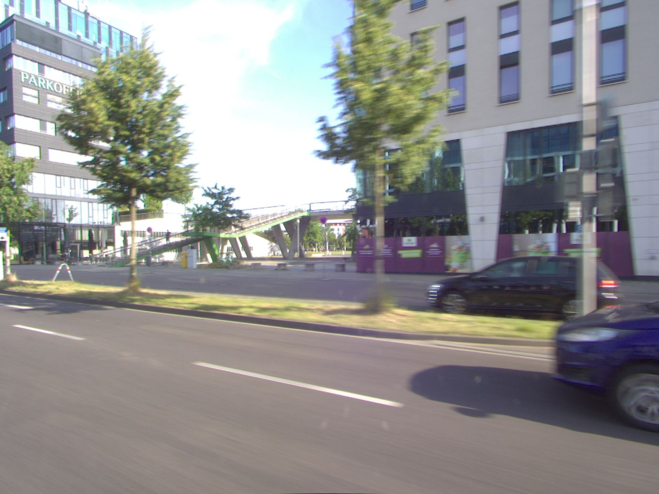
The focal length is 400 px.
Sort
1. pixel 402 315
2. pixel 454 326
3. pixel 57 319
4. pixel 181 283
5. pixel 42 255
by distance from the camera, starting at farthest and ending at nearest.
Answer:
pixel 42 255 > pixel 181 283 > pixel 57 319 > pixel 402 315 > pixel 454 326

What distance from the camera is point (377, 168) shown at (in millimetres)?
9181

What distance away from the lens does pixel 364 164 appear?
9.51 m

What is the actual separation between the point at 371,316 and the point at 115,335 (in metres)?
5.09

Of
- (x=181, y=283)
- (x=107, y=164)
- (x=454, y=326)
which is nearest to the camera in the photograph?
(x=454, y=326)

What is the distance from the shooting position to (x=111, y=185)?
49.6ft

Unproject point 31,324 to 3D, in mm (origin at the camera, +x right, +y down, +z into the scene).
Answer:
(-6501, 1625, 8751)

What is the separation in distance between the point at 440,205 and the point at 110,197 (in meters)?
15.6

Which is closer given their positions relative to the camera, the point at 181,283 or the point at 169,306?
the point at 169,306

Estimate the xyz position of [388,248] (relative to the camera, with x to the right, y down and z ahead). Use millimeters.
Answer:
(3395, 106, 23207)

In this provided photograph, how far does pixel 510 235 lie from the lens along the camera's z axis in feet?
65.0

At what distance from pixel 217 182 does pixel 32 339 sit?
93.1 feet

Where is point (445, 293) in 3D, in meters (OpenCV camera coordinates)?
(2.96, 1.14, 10.30)

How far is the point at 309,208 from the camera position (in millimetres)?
55231

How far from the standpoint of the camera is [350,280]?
2018 cm

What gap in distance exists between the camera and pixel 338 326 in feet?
26.2

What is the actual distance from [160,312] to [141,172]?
596 cm

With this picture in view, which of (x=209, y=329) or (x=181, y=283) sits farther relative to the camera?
(x=181, y=283)

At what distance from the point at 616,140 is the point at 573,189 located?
1236 mm

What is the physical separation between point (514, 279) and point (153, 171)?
38.7ft

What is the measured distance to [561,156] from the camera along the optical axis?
18426mm

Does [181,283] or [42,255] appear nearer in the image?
[181,283]

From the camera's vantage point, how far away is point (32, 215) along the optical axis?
19176 millimetres
